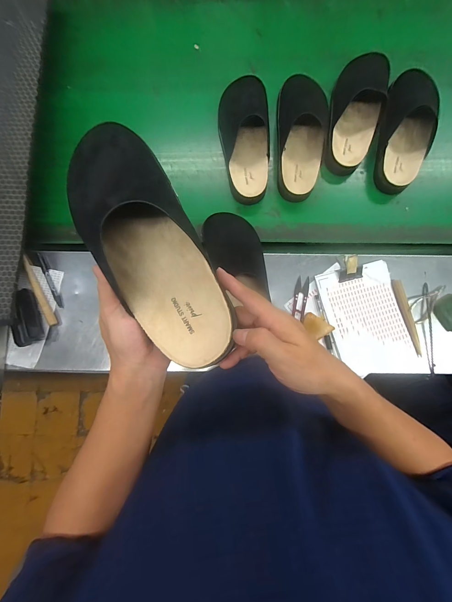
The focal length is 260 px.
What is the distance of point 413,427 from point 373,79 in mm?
649

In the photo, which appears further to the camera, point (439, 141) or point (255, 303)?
point (439, 141)

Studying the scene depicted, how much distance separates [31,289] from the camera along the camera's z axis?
20.70 inches

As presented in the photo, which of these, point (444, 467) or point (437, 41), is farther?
point (437, 41)

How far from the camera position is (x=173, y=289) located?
255 millimetres

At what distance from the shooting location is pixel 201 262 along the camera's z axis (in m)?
0.24

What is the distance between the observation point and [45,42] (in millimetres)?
557

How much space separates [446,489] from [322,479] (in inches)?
4.96

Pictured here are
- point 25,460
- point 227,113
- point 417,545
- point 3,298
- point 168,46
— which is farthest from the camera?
point 25,460

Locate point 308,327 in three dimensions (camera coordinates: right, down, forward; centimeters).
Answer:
(16.5, 5.3, 52.1)

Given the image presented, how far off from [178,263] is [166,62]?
2.140 feet

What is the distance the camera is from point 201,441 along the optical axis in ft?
0.89

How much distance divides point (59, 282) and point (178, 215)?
439 mm

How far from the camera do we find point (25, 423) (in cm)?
121.4

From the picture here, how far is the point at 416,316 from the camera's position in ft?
1.77

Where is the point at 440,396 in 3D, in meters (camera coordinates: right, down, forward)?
(0.528, 0.235, 0.640)

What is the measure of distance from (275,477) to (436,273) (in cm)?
56.2

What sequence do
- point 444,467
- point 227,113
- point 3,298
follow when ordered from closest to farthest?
1. point 444,467
2. point 3,298
3. point 227,113

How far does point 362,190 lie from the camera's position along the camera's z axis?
59.9 cm

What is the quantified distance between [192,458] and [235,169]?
53.8 cm

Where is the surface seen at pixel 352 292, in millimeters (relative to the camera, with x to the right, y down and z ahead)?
(259, -17, 534)

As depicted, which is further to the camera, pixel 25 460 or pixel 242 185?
pixel 25 460

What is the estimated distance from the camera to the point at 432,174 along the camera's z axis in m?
0.59
